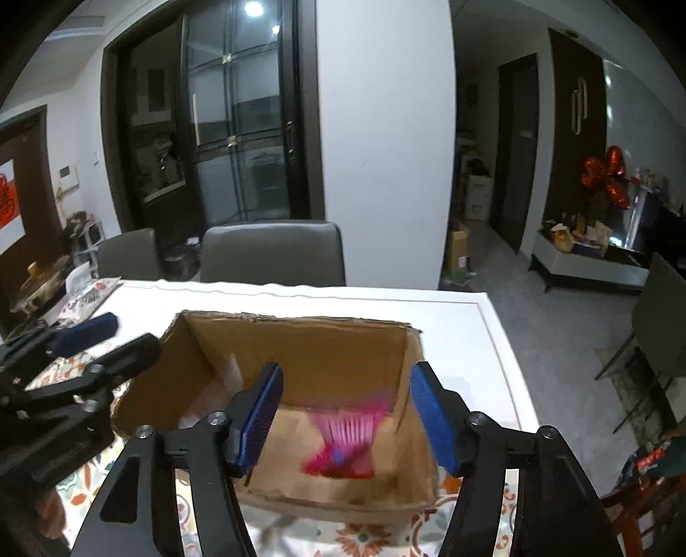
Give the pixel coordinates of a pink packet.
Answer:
[347, 441]

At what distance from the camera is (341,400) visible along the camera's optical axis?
28.2 cm

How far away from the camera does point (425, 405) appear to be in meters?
0.094

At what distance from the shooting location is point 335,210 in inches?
47.72

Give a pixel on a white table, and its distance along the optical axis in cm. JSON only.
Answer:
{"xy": [450, 317], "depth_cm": 44.6}

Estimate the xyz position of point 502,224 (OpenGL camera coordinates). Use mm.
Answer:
(1821, 832, -2642)

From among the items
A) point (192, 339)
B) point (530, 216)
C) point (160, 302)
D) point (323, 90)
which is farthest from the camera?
point (530, 216)

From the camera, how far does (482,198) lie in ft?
9.410

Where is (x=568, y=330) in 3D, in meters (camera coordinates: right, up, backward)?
(1.519, -0.240, -1.332)

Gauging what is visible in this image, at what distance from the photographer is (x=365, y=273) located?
1.398 metres

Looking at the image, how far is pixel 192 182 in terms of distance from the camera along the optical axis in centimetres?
126.8

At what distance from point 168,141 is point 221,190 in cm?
190.4

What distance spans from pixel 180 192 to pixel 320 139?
1708mm

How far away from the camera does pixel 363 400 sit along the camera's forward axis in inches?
10.92

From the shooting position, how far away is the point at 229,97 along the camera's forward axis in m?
0.988

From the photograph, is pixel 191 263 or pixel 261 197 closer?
pixel 261 197

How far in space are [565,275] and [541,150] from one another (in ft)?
3.604

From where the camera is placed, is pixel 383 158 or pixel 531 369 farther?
pixel 531 369

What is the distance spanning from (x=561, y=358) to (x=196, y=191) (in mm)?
2381

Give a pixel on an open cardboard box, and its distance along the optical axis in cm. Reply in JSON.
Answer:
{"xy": [300, 347], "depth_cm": 23.6}
